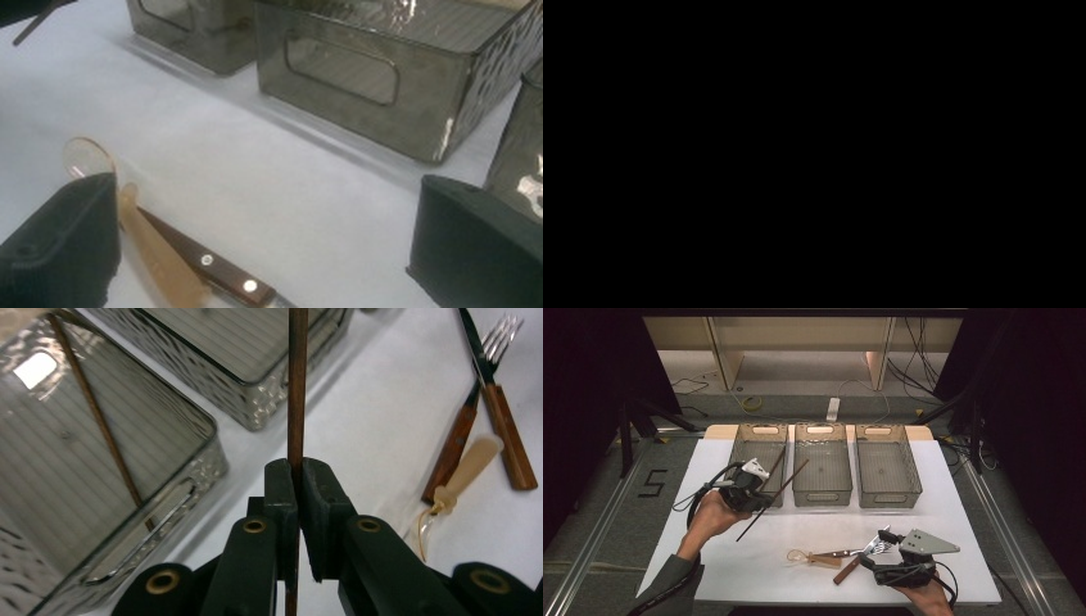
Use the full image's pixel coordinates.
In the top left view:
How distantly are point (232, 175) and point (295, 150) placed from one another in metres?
0.05

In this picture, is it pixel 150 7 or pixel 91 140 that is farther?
pixel 150 7

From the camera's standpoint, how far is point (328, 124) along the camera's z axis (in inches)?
12.19

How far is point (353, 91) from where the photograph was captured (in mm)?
283

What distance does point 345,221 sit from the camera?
0.24 m

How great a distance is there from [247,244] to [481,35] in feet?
0.98

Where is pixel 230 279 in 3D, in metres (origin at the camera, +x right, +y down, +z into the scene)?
(-0.020, 0.061, 0.204)

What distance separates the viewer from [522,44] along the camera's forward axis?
0.940 feet

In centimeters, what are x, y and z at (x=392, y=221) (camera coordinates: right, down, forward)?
(6.6, 3.7, 24.2)

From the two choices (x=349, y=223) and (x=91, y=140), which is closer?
(x=349, y=223)

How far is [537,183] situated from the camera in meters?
0.22

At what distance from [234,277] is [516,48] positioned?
0.730 ft

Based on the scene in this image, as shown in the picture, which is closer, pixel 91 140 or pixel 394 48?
pixel 394 48

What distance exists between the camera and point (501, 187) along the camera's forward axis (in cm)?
23.7

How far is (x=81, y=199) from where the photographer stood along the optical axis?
80mm

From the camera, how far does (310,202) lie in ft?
0.83

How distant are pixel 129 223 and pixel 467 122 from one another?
209 mm
